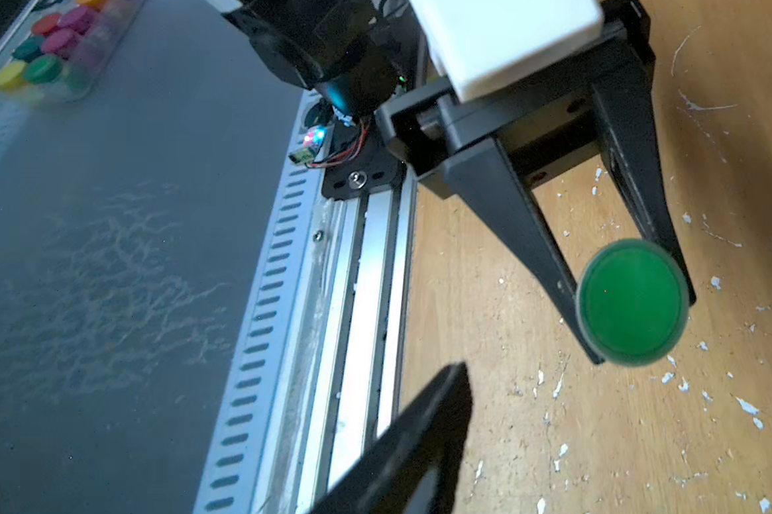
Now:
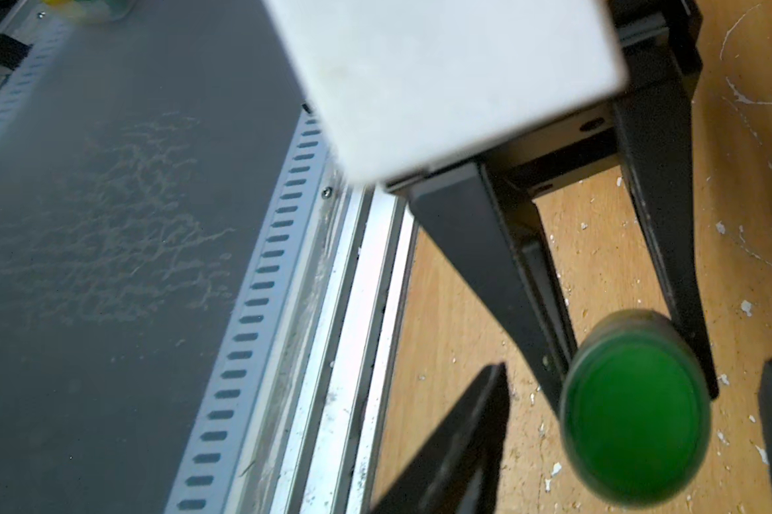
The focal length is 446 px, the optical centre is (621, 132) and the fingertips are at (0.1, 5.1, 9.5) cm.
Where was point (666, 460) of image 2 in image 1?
[659, 330]
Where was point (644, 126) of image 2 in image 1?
[616, 98]
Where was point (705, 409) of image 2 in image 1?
[684, 300]
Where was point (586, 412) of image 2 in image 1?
[596, 302]
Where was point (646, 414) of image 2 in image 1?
[642, 299]
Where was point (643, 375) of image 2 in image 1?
[637, 271]
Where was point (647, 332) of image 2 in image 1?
[636, 241]
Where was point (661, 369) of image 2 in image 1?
[650, 266]
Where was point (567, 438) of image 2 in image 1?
[584, 325]
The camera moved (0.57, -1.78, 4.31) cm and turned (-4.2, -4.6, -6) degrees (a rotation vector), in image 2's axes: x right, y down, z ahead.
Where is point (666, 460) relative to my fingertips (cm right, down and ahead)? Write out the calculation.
In image 1: (659, 330)
Lens distortion: small
Corrected for the turn = (659, 330) rotated by (4.2, 4.6, 6) degrees = (675, 298)
Disparity in y = 298 - 460 = -162 px
Pixels from centre = 298 - 132 = 166 px
Depth = (focal length * move down - pixels from centre * move ahead) / disparity = (446 * (-1.78) - 166 * 4.31) / (-162) = (-793.88 - 715.46) / (-162) = -1509.34 / (-162) = 9.3 cm
Right of the camera ~ 1.0 cm
Down from the camera ~ 6.4 cm
From the fingertips = (right, down, depth) - fingertips = (1.0, 6.4, 9.3) - (0.1, 5.1, 9.5) = (0.9, 1.3, -0.2) cm
Between the fingers? maybe
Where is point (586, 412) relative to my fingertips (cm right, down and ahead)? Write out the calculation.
In image 1: (596, 302)
Lens distortion: small
Corrected for the turn = (596, 302) rotated by (4.2, 4.6, 6) degrees = (616, 264)
Disparity in y = 264 - 412 = -148 px
Pixels from centre = 264 - 132 = 132 px
Depth = (focal length * move down - pixels from centre * move ahead) / disparity = (446 * (-1.78) - 132 * 4.31) / (-148) = (-793.88 - 568.92) / (-148) = -1362.8 / (-148) = 9.2 cm
Right of the camera ~ -0.7 cm
Down from the camera ~ 5.4 cm
From the fingertips = (right, down, depth) - fingertips = (-0.7, 5.4, 9.2) - (0.1, 5.1, 9.5) = (-0.8, 0.3, -0.3) cm
Between the fingers? yes
